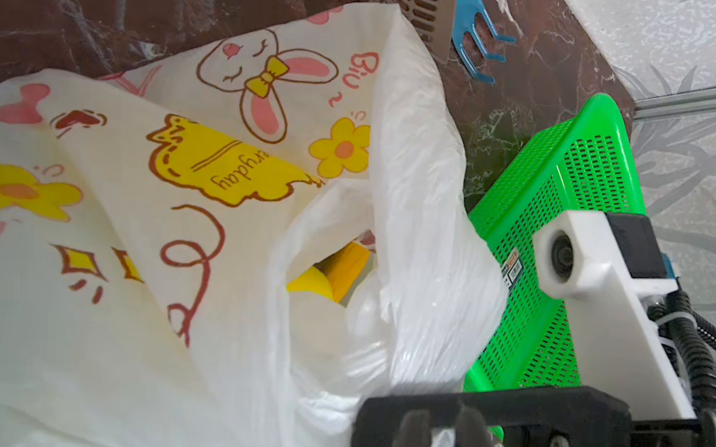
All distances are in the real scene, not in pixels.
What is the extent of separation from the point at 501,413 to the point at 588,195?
1.688 feet

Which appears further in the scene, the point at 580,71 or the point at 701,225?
the point at 701,225

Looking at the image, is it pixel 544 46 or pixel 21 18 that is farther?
pixel 544 46

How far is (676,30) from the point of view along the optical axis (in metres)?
0.587

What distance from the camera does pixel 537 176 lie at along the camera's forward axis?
36.6cm

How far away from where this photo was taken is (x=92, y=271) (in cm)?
15.3

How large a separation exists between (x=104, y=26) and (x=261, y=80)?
4.48 inches

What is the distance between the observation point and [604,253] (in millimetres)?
158

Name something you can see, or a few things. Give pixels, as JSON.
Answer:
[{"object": "yellow curved banana", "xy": [312, 284]}]

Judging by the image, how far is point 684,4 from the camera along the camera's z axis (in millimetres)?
542

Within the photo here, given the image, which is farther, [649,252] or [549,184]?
[549,184]

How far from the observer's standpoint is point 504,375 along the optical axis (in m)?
0.500

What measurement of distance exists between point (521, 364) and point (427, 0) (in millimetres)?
408

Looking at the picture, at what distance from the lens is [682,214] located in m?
0.686

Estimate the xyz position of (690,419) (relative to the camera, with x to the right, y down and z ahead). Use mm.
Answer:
(105, 59, 121)

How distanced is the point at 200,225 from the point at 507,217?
11.05 inches

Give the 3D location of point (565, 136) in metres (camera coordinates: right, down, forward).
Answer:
(0.212, -0.083, 0.398)

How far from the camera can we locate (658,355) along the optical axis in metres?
0.138
